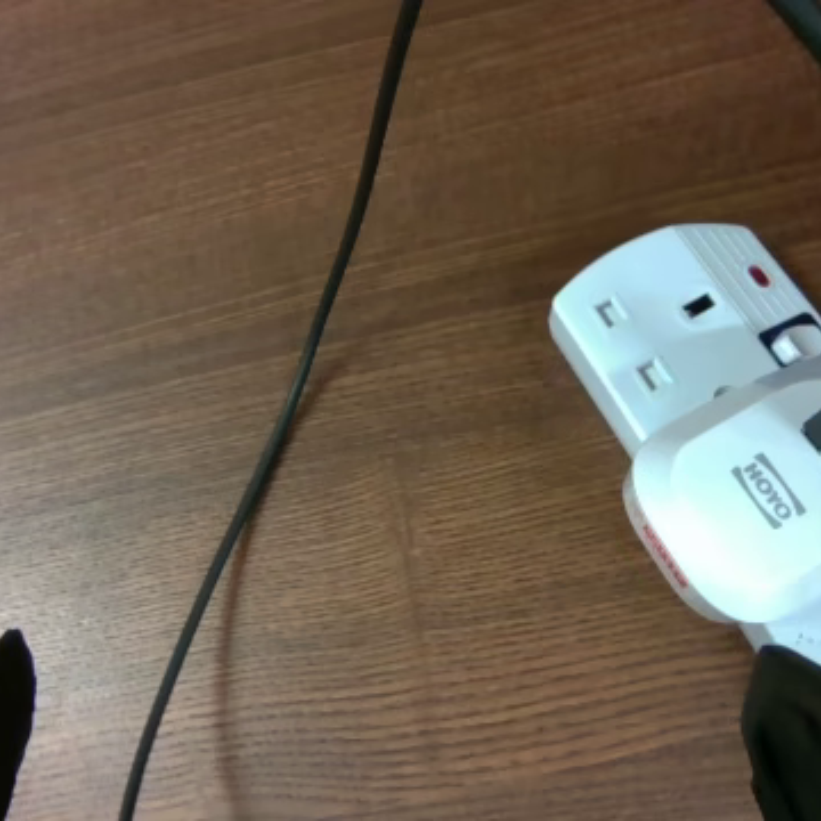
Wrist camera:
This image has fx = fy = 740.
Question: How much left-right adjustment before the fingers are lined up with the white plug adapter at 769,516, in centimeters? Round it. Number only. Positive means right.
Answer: 8

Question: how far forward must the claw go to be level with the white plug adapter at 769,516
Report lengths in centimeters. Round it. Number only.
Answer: 7

